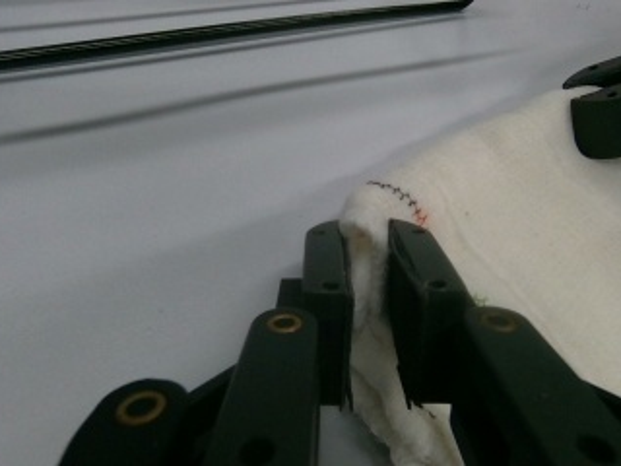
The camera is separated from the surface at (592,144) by 131 millimeters.
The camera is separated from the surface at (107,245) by 108 millimeters.
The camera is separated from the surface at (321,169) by 132 millimeters.
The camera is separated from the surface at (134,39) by 136 millimeters.
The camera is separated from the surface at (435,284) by 74 millimeters.
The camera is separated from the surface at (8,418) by 89 millimeters.
